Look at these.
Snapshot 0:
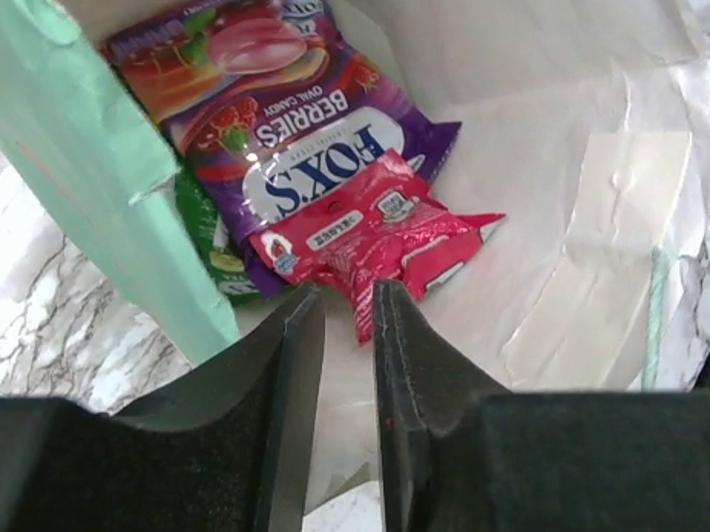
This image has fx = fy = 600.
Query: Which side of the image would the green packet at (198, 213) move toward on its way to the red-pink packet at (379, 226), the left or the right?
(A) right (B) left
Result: (A) right
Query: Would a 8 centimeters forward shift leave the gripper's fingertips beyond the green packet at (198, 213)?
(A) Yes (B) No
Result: (B) No
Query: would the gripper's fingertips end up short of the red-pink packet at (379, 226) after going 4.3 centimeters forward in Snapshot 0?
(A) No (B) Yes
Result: (B) Yes
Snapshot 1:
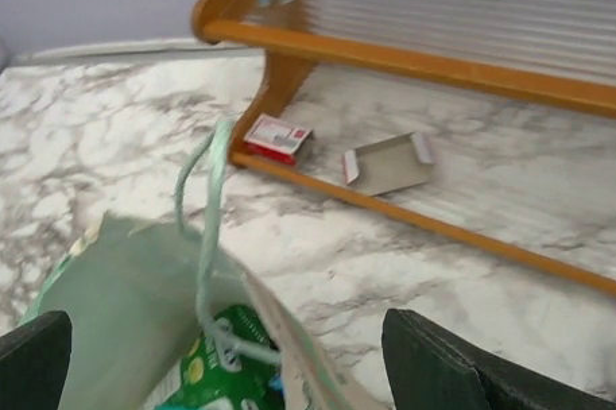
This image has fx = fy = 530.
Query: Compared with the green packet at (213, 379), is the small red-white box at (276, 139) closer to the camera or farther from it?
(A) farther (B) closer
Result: (A) farther
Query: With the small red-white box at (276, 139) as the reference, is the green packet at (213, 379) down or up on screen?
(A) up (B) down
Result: (B) down
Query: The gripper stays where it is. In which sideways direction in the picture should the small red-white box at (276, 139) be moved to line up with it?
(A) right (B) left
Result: (B) left
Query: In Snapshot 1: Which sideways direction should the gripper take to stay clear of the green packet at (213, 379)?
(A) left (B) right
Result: (B) right
